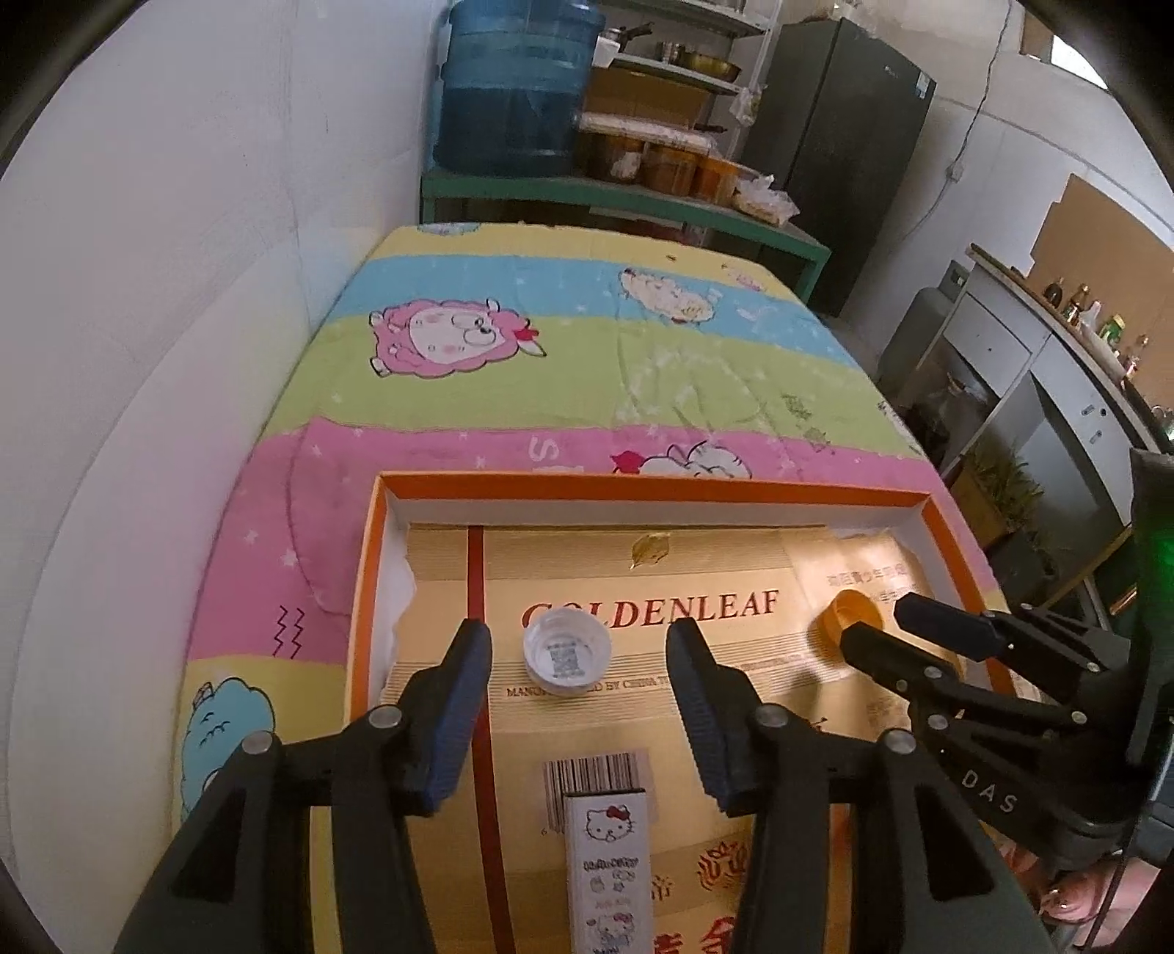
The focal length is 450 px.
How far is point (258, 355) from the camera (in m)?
0.203
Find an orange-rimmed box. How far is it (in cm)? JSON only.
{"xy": [491, 853], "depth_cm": 10.9}
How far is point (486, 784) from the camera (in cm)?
12.2
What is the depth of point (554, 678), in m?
0.142
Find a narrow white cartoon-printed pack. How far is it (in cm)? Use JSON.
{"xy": [609, 859], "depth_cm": 10.5}
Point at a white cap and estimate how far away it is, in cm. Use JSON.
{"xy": [564, 643], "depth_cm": 14.9}
